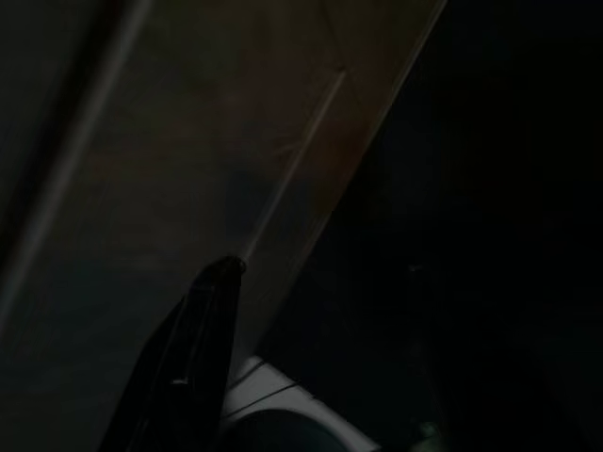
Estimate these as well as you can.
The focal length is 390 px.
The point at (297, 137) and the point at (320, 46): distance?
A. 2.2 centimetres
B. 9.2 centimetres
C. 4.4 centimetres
B
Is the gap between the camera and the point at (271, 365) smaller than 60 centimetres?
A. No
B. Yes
A
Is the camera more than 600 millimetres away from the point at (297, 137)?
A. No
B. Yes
A
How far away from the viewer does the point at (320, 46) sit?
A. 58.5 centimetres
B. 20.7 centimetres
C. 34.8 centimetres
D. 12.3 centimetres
C
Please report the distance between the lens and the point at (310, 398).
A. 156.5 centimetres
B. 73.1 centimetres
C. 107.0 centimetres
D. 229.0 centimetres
B
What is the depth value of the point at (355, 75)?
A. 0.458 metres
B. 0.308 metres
A
